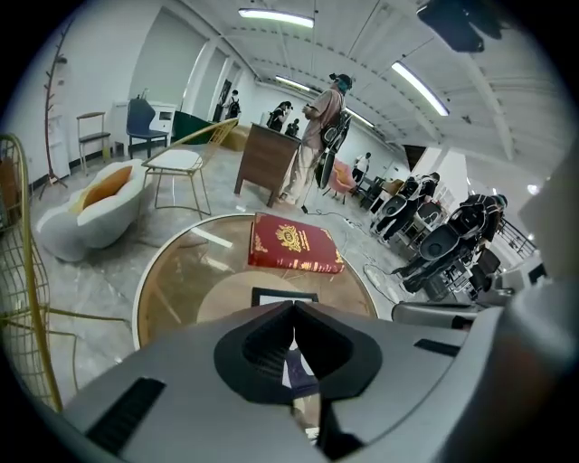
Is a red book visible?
yes
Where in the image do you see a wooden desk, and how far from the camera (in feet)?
267,163, 4 ft
